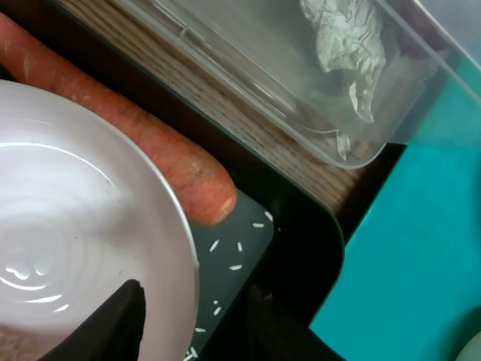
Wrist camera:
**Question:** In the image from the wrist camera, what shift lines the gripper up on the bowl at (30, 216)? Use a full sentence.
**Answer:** For the TCP to aim directly at the bowl at (30, 216), the required in-plane correction is 2.5 inches to the left and 0.2 inches up.

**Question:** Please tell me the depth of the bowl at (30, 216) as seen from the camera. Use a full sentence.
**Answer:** The bowl at (30, 216) is at a depth of 5.0 inches.

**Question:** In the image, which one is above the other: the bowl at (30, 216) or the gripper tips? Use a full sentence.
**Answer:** The bowl at (30, 216) appears above the gripper tips in the image.

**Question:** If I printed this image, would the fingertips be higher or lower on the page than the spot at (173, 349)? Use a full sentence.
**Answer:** The fingertips are higher in the image.

